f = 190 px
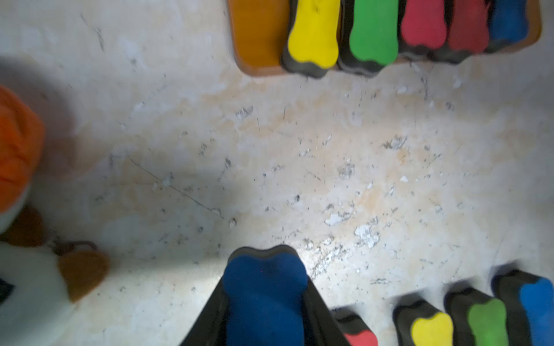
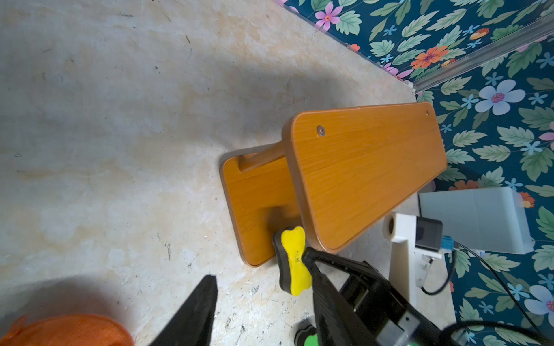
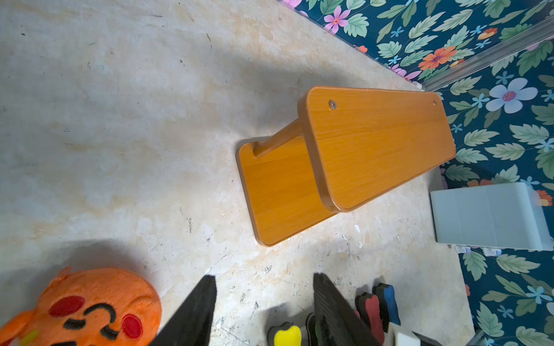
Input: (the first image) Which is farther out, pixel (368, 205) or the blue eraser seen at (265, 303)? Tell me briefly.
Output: Looks like pixel (368, 205).
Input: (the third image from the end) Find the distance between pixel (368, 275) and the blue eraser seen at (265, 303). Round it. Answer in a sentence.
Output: It's about 14 cm.
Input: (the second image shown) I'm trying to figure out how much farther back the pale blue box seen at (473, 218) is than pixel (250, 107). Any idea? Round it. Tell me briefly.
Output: 16 cm more distance.
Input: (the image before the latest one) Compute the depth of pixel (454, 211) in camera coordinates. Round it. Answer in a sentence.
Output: Its depth is about 49 cm.
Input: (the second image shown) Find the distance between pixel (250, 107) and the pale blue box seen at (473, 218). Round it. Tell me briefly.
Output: About 57 cm apart.
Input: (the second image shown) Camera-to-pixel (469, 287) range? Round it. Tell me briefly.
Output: Looks like 59 cm.
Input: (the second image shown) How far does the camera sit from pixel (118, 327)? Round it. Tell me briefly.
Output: 15 cm.
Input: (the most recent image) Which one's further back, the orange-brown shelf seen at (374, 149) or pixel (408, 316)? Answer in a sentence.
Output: I'd go with pixel (408, 316).
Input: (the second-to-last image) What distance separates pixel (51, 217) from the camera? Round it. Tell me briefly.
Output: 17 cm, roughly.
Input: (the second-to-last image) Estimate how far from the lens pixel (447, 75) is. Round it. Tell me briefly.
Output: Roughly 62 cm.
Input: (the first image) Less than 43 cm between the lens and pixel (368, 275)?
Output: Yes.
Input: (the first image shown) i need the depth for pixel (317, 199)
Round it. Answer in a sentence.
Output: I'd estimate 17 cm.
